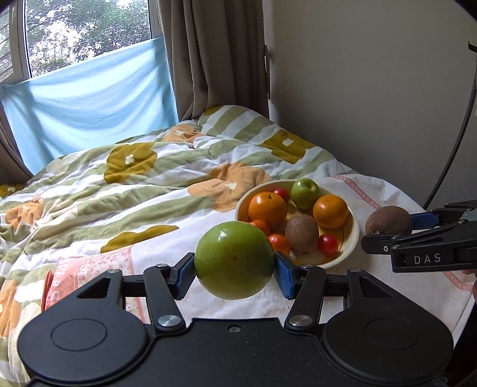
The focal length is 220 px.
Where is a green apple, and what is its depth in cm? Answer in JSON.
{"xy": [305, 191], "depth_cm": 35.8}
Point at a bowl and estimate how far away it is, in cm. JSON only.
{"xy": [346, 234], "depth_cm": 32.3}
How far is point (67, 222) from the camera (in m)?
0.63
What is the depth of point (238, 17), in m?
0.96
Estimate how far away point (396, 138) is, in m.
0.70
